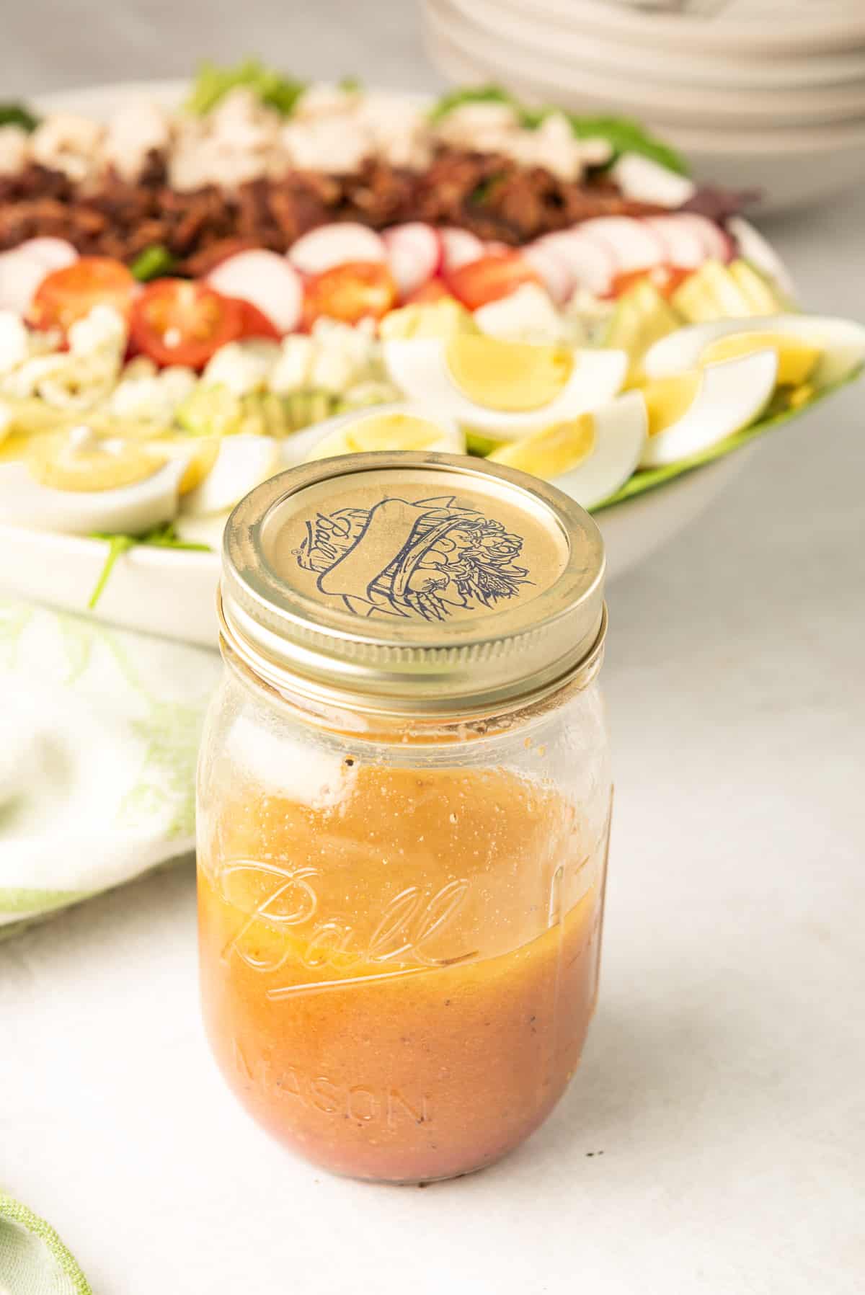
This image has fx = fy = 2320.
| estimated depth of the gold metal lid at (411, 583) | 41.4 centimeters. |
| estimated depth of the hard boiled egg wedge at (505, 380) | 56.8 centimeters. |
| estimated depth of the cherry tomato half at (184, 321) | 60.7 centimeters. |
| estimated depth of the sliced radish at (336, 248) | 65.4 centimeters. |
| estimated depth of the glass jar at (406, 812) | 42.1 centimeters. |
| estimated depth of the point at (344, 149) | 69.8 centimeters. |
